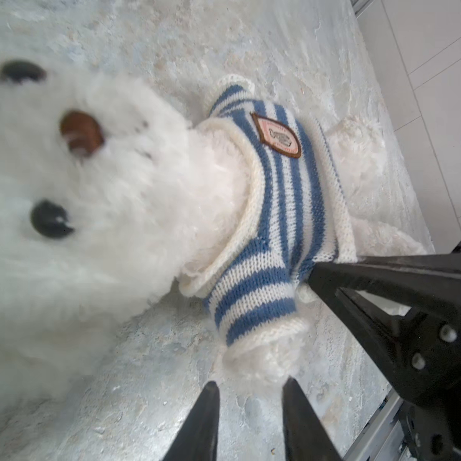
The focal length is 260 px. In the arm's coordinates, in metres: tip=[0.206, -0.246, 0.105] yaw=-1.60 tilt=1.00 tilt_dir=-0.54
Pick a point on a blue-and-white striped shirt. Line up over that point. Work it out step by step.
Blue-and-white striped shirt: pixel (277, 223)
Going straight down, the gripper lands at: (155, 375)
Gap right in the image ≈ 0.026 m
Gap up in the image ≈ 0.075 m
Image right, in the arm's axes = (cos(yaw), sin(yaw)) = (cos(-1.60), sin(-1.60)) = (-0.029, -1.000)
Image up, in the arm's axes = (-sin(yaw), cos(yaw)) = (1.000, -0.029)
Move = gap right * image right + gap up * image up = 0.026 * (-0.029, -1.000) + 0.075 * (1.000, -0.029) = (0.074, -0.028) m
Target = tip + move = (0.206, -0.246) + (0.074, -0.028) = (0.280, -0.274) m
Distance to move = sqrt(0.074^2 + (-0.028)^2) = 0.079 m
Lined up to begin with (within 0.02 m)? 0.079 >= 0.02, so no
